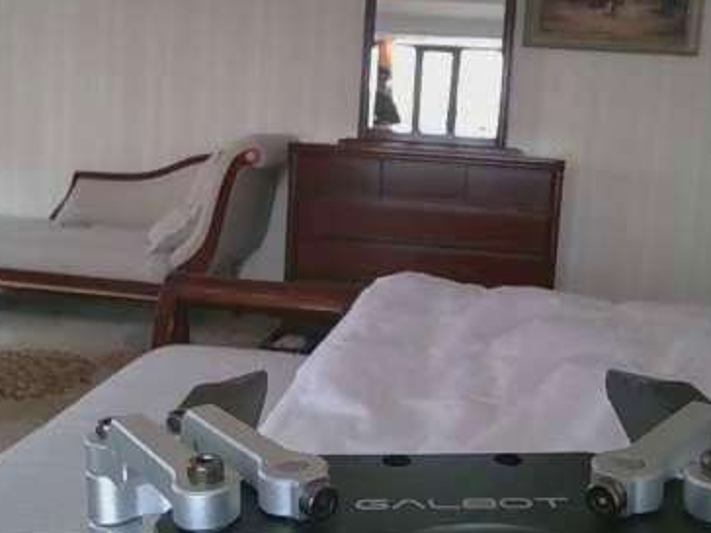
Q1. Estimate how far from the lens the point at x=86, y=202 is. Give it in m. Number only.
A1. 3.818

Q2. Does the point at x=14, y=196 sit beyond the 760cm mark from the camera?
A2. No.

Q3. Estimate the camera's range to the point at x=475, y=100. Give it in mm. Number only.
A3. 3566

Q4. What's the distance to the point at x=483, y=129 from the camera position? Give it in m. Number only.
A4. 3.583

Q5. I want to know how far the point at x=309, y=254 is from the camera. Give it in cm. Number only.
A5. 333.6

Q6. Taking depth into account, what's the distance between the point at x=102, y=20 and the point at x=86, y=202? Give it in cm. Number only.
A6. 90.2

